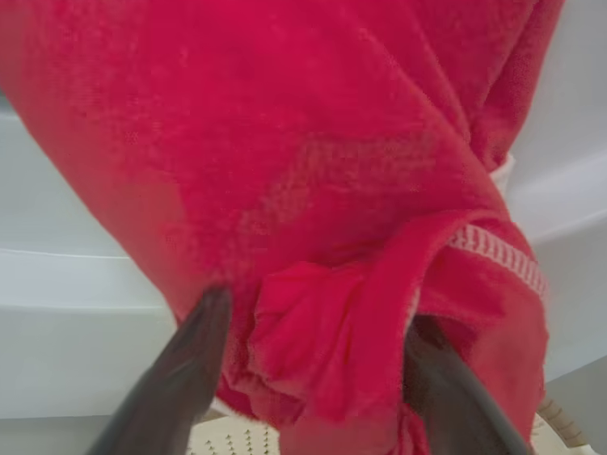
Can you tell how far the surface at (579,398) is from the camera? The surface at (579,398) appears at a camera distance of 15.8 in.
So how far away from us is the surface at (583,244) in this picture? Looking through the camera, the surface at (583,244) is about 5.6 in away.
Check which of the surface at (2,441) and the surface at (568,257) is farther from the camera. For the surface at (2,441) versus the surface at (568,257), the deeper object is the surface at (2,441).
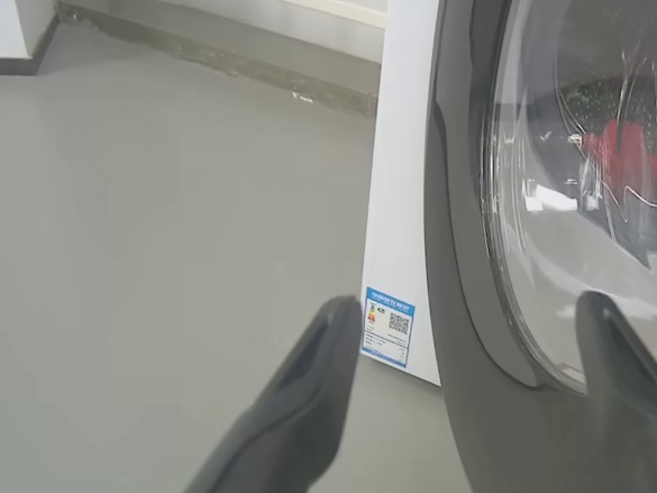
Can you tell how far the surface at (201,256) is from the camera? The surface at (201,256) appears at a camera distance of 38.0 in.
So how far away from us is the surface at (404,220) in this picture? Looking through the camera, the surface at (404,220) is about 23.8 in away.
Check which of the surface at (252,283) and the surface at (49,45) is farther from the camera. For the surface at (252,283) versus the surface at (49,45), the deeper object is the surface at (49,45).
